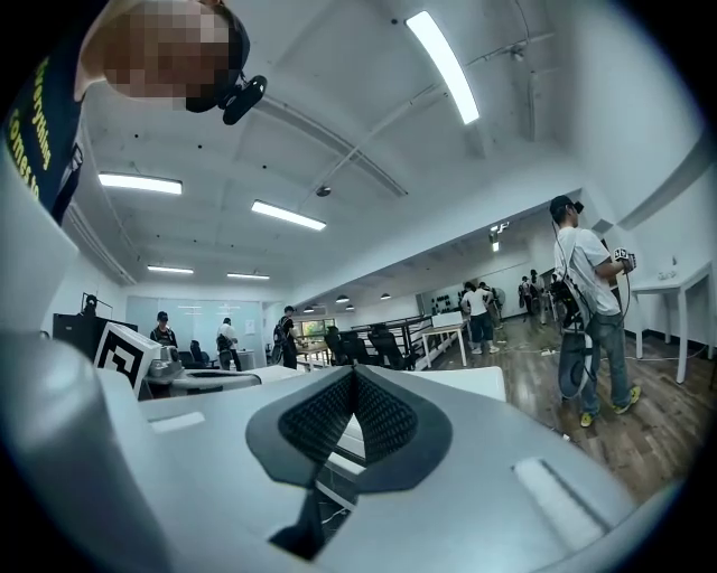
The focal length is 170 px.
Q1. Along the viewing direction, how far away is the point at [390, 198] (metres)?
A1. 3.34 m.

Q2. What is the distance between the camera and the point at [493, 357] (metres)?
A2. 2.65 m.

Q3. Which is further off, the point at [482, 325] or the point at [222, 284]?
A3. The point at [222, 284].

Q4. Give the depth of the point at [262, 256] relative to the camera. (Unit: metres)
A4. 5.00 m.

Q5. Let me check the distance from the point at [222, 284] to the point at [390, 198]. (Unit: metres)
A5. 5.49 m.

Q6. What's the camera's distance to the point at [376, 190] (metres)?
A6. 3.14 m.

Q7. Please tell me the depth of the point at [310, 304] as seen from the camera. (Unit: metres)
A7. 5.65 m.

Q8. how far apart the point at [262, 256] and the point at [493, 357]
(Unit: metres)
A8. 6.63 m.

